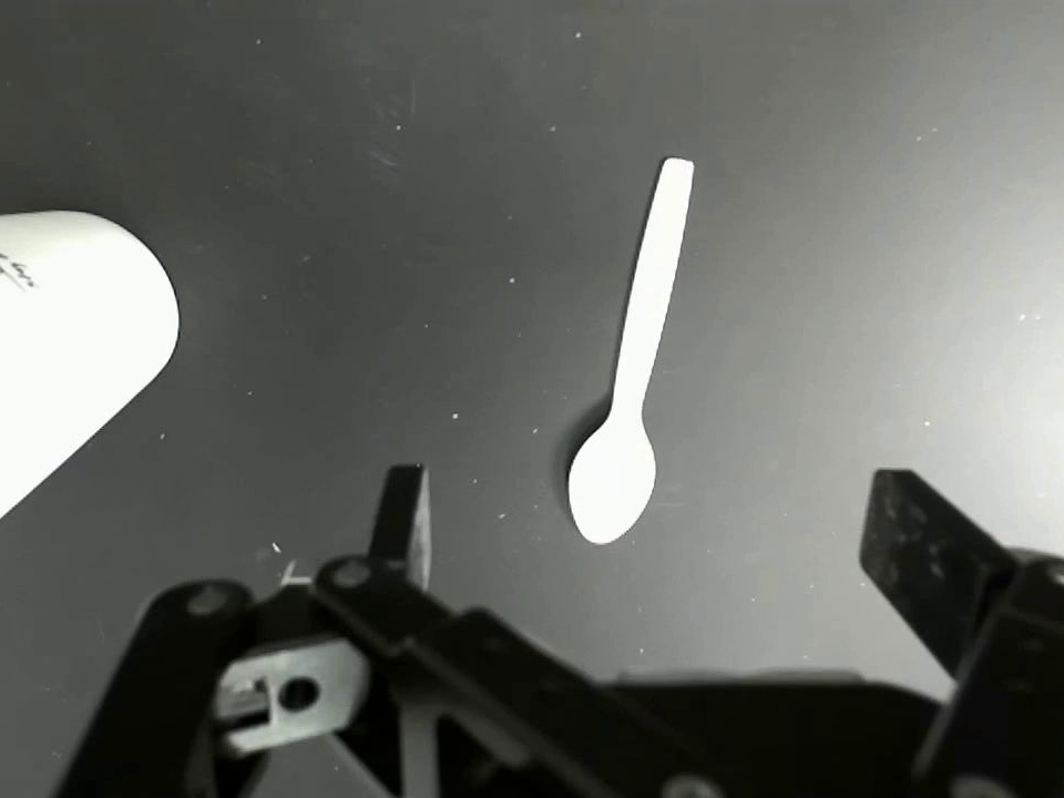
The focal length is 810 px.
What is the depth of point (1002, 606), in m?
0.103
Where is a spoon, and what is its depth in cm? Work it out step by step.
Position in the image: (614, 461)
Edges: (598, 543), (675, 159)
Apparent span = √((675 − 598)² + (543 − 159)²) = 392 px
True span ≈ 14.6 cm
Distance from the camera = focal length × true span / apparent span = 810 × 14.6 / 392 = 30.2 cm
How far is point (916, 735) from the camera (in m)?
0.087
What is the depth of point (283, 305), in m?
0.295
